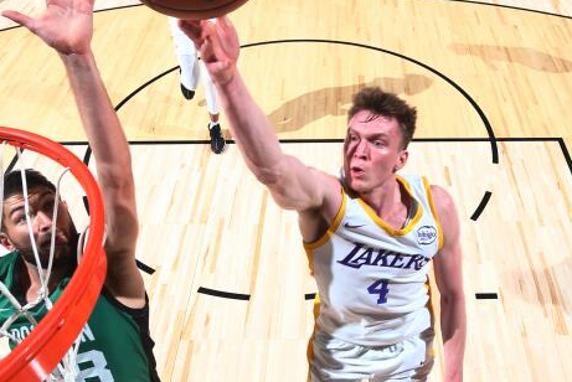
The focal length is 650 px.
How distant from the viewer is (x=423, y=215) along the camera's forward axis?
2.19 m

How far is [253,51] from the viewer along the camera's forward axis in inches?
220

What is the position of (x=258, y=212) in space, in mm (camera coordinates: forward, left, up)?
(4154, 173, -134)

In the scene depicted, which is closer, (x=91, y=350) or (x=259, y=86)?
(x=91, y=350)

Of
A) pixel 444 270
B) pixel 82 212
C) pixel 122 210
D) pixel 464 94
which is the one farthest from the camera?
pixel 464 94

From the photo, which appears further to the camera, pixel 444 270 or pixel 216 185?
pixel 216 185

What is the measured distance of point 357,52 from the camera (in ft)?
18.3

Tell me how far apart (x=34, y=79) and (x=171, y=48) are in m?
1.17

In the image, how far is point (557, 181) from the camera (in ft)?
14.2

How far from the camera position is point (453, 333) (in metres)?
2.39

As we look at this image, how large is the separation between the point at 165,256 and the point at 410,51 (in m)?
2.94

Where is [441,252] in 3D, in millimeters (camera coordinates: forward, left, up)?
(2275, -541, -211)

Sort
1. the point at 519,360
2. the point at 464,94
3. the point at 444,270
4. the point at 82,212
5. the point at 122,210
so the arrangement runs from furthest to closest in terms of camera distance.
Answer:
the point at 464,94, the point at 82,212, the point at 519,360, the point at 444,270, the point at 122,210

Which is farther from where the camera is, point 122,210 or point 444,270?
point 444,270

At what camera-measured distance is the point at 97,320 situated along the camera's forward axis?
196 cm

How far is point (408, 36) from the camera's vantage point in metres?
5.78

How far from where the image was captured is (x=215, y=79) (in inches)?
59.6

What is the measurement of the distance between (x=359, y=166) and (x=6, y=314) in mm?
1213

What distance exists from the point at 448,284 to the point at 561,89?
344cm

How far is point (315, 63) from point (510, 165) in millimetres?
1872

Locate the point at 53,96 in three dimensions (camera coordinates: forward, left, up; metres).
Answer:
(5.15, 1.85, 0.76)

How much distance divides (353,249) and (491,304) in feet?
5.89

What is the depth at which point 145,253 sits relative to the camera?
12.7ft
